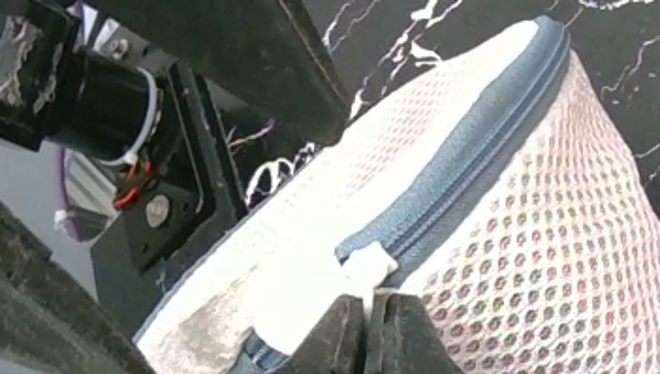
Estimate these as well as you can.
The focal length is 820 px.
What's the depth of point [519, 149] in this frame, in cm?

15.6 cm.

How much distance separates the camera from point [416, 305], in cm?

13.3 cm.

In terms of distance from the camera, does point [390, 288] exceed point [19, 31]? (Y/N)

N.

the depth at point [388, 262], in cm?

14.3 cm.

Length of the straight line joining point [51, 305] and point [390, 288], in cm?

5.5 cm.

Of point [565, 77] and point [51, 305], which sits deeper in the scene?

Point [565, 77].

how far apart point [416, 305] and point [565, 77]
Give it in cm.

6.7 cm.

Tell me the distance between point [519, 149] and point [19, 31]. Give it in cm.

35.1 cm.

